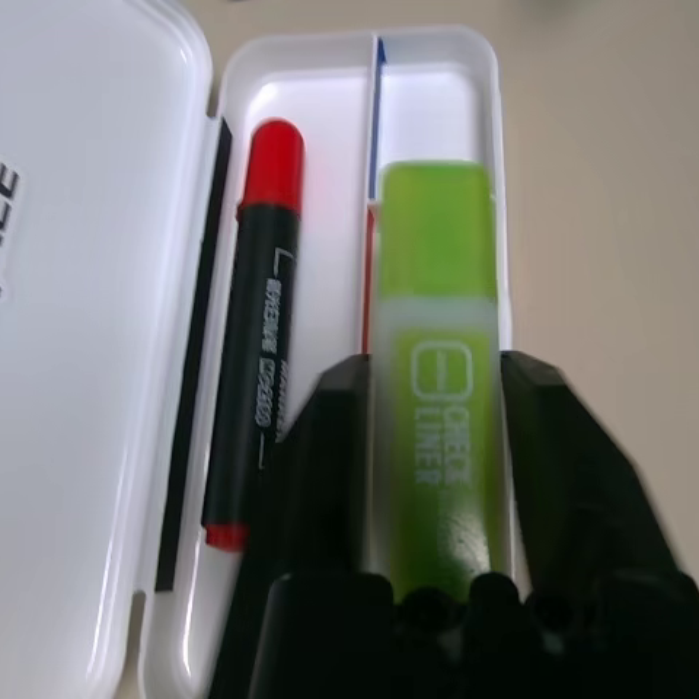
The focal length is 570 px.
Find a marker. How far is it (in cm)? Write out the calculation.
Pixel: (252, 377)
Edges: (226, 332), (288, 339)
Apparent size = sqrt((288 - 226)**2 + (339 - 332)**2) = 62 px
Actual size ~ 1.7 cm
Depth = focal length * actual size / apparent size = 570 * 1.7 / 62 = 15.6 cm
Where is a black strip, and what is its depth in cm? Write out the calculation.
Pixel: (213, 211)
Edges: (163, 589), (224, 123)
Apparent size = sqrt((224 - 163)**2 + (589 - 123)**2) = 470 px
Actual size ~ 14.1 cm
Depth = focal length * actual size / apparent size = 570 * 14.1 / 470 = 17.1 cm
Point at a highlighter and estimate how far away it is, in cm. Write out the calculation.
Pixel: (437, 459)
Edges: (373, 380), (498, 380)
Apparent size = 498 - 373 = 125 px
Actual size ~ 2.4 cm
Depth = focal length * actual size / apparent size = 570 * 2.4 / 125 = 10.9 cm
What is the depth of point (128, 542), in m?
0.143
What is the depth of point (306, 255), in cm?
17.4
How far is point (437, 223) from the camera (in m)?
0.119
